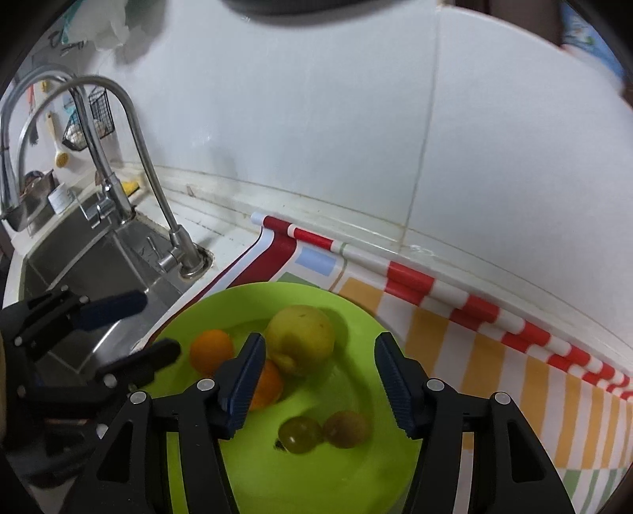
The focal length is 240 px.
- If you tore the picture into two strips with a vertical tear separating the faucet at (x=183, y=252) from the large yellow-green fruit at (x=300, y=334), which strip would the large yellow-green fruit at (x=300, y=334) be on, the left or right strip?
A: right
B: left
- A: right
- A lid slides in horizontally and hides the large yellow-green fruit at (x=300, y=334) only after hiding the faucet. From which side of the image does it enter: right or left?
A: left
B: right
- A: left
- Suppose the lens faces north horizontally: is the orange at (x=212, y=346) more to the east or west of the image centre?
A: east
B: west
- B: west
